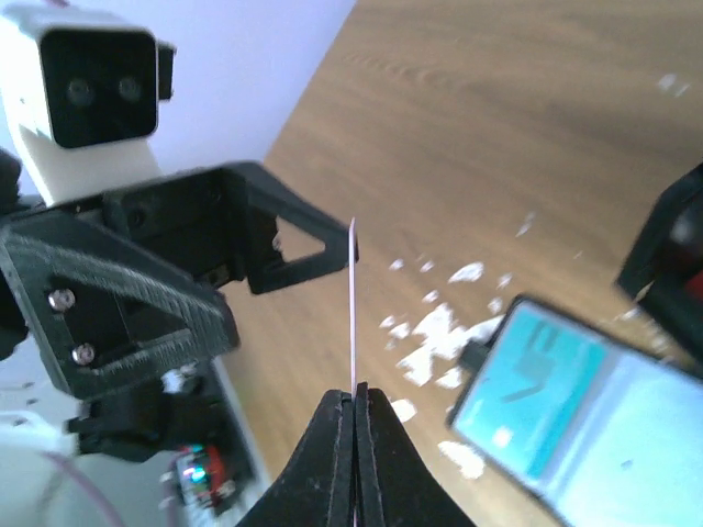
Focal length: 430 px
Depth comparison of the spot at pixel (529, 230) and the spot at pixel (22, 243): the farther is the spot at pixel (529, 230).
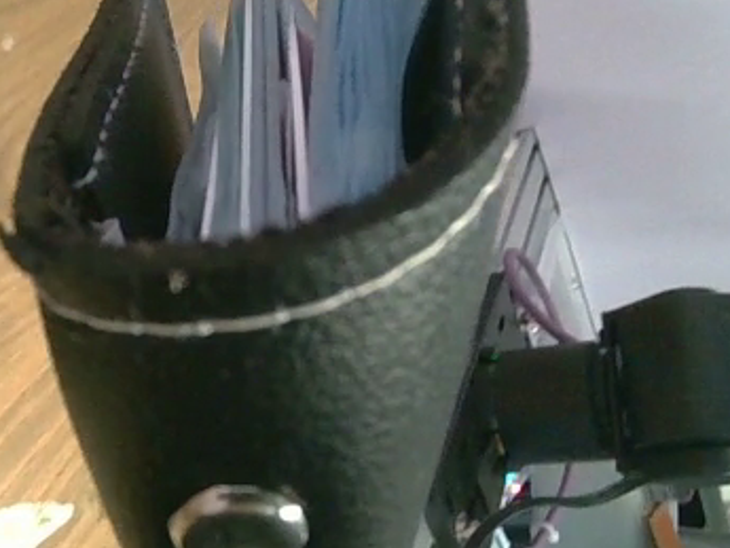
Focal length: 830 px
Depth comparison of the spot at pixel (612, 384) and the spot at pixel (595, 187): the farther is the spot at pixel (595, 187).
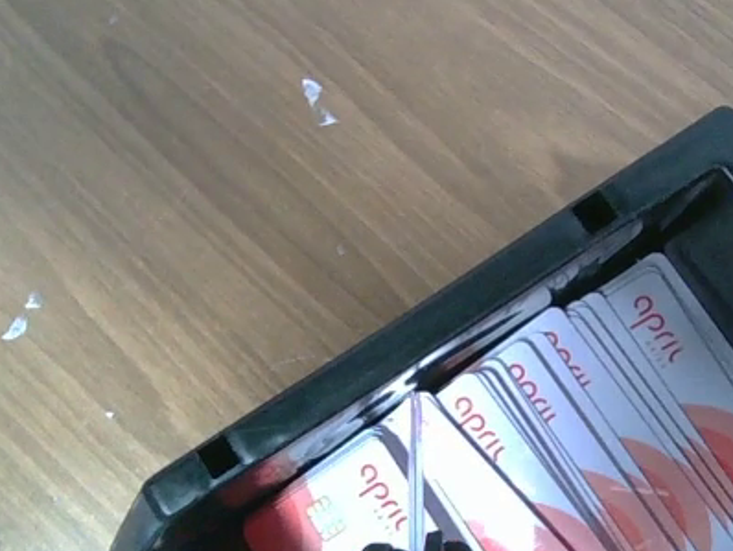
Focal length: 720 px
Depth comparison of the spot at pixel (279, 70) and the spot at pixel (395, 472): the farther is the spot at pixel (279, 70).
